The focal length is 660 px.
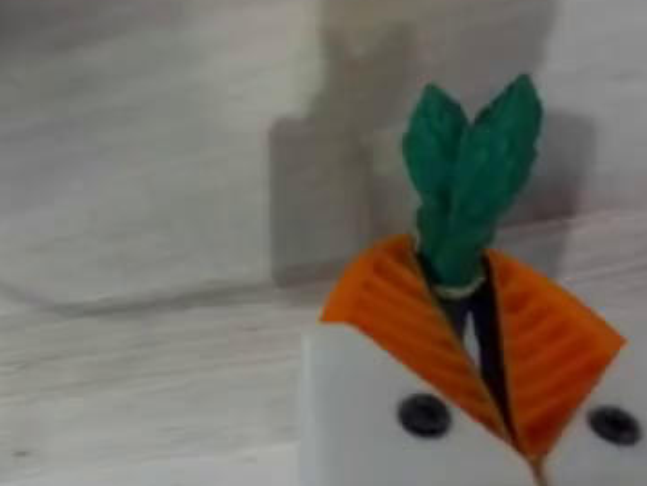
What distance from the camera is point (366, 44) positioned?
21.8 cm

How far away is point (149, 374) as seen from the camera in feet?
0.884

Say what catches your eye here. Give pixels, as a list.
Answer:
- vegetable [473,158]

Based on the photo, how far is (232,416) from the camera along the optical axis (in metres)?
0.279

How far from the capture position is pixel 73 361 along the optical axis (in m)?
0.266

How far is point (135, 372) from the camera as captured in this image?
269 millimetres

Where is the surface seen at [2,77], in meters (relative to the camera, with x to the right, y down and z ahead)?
(-0.108, -0.056, 0.218)

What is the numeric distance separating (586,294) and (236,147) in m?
0.145

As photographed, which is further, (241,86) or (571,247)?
(571,247)

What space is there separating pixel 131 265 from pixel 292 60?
9.8cm

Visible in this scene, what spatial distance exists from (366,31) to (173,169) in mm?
81

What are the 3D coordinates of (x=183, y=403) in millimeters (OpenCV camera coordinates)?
(-60, 69, 276)

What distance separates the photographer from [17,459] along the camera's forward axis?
0.937 feet

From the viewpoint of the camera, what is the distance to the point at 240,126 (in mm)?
228

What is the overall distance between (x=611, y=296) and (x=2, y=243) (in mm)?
234

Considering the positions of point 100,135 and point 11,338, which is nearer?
point 100,135

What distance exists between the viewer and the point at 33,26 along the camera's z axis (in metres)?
0.212

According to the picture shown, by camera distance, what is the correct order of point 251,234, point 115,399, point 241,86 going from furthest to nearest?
1. point 115,399
2. point 251,234
3. point 241,86
